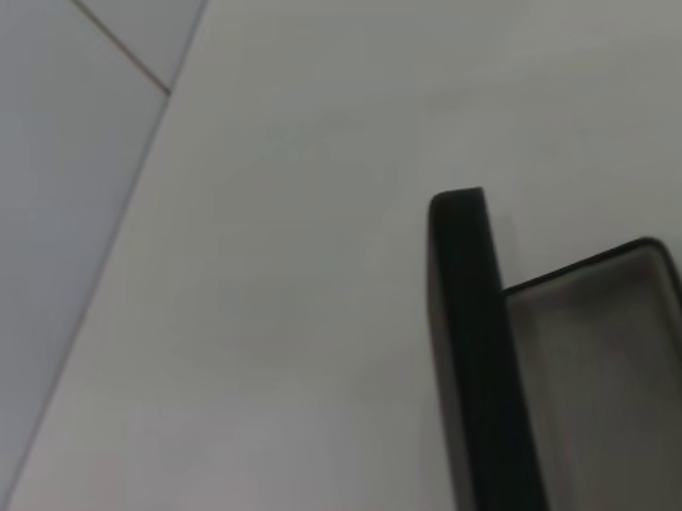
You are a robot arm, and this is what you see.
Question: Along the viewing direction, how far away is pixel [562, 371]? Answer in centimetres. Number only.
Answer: 30.1

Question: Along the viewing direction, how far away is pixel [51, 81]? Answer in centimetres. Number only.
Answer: 44.4

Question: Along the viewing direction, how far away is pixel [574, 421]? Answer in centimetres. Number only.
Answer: 29.1

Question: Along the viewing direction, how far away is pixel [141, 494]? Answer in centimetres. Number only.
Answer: 37.4

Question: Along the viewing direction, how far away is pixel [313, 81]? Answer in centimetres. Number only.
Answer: 45.0

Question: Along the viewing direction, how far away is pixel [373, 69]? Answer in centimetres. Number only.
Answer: 43.1

